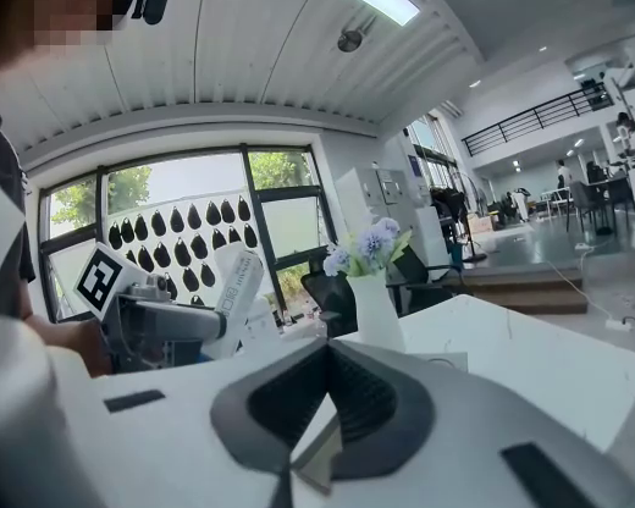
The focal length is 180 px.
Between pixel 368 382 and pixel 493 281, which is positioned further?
pixel 493 281

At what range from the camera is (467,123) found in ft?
15.66

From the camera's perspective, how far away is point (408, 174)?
3.03m

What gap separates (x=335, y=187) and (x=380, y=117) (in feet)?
5.31

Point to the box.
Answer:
(237, 288)

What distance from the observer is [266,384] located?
0.07 meters

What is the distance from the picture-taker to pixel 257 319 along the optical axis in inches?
53.98

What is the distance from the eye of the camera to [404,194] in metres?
2.15

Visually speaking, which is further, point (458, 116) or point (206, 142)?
point (458, 116)

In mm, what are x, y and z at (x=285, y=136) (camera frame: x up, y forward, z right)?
(1485, 2096, -429)

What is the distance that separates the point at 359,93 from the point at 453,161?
17.147 ft

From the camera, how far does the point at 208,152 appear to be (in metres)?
1.85

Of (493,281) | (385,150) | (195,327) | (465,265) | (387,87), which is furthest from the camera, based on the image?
(385,150)

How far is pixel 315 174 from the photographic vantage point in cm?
243.3

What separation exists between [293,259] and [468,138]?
7.94m

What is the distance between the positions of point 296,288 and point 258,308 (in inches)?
31.33

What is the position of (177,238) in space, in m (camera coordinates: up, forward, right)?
(0.151, 1.669, -1.435)

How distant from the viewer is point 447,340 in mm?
436
